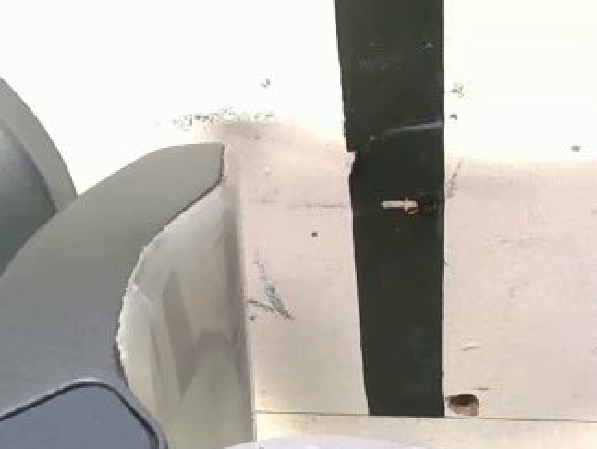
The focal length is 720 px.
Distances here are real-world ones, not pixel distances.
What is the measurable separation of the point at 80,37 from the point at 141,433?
4.01 inches

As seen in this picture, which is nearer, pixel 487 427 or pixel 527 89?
pixel 527 89

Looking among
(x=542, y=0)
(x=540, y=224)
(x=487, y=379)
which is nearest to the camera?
(x=542, y=0)

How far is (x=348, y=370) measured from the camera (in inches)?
7.58

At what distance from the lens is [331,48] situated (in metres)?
0.143

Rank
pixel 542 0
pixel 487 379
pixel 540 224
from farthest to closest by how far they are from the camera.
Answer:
pixel 487 379 > pixel 540 224 > pixel 542 0

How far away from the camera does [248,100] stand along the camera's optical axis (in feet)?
0.495

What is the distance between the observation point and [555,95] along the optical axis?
145 millimetres

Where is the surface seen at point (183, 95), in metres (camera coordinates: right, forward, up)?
(-0.024, 0.151, 0.027)

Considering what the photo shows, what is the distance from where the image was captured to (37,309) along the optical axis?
82 mm

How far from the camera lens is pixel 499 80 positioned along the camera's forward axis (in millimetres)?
144

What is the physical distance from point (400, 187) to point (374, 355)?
0.051 meters

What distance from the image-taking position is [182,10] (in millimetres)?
141

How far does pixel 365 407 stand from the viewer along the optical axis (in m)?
0.200

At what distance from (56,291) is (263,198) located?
3.29 inches

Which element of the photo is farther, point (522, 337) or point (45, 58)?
point (522, 337)

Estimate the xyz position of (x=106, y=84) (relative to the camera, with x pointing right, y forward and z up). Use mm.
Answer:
(-41, 151, 30)

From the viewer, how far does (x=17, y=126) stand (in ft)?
0.498

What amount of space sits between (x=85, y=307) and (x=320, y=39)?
0.266 ft

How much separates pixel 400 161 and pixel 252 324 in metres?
0.059

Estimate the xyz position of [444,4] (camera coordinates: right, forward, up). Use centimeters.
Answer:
(2.7, 13.7, 4.1)

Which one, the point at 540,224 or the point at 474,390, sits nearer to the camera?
the point at 540,224

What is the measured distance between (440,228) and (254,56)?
57 mm
